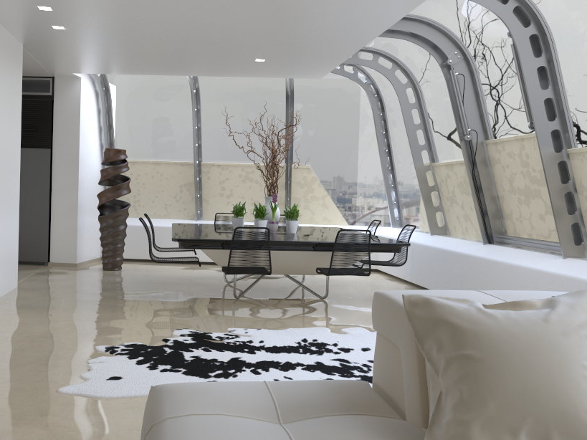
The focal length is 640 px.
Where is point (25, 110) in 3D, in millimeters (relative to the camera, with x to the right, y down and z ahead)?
(-4117, -1679, 9711)

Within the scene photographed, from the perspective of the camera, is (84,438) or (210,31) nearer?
(84,438)

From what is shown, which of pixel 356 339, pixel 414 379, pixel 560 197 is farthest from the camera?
pixel 560 197

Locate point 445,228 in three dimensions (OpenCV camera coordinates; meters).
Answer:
(2.14, 0.13, 8.99)

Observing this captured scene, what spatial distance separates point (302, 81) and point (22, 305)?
5.62m

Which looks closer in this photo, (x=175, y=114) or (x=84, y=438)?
(x=84, y=438)

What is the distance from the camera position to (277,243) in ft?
21.0

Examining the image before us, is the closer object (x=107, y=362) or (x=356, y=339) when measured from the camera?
(x=107, y=362)

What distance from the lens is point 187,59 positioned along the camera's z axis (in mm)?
8027

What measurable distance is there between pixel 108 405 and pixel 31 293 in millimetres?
4132

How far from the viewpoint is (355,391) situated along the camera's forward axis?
244cm

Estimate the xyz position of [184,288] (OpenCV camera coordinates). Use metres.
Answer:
(-1.37, 0.86, 8.02)

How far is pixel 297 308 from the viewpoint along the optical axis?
689 centimetres

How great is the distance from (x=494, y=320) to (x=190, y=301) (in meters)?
5.50

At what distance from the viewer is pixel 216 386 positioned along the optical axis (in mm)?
2402

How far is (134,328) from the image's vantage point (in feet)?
18.4

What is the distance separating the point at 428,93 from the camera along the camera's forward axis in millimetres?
8551

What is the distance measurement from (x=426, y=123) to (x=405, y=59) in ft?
3.09

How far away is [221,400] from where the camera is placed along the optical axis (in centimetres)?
226

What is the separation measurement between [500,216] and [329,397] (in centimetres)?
555

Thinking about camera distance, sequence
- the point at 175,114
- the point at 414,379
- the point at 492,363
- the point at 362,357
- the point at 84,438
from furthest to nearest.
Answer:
the point at 175,114 > the point at 362,357 > the point at 84,438 > the point at 414,379 > the point at 492,363

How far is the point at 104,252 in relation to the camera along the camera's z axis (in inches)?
372

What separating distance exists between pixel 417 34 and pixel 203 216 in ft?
17.6
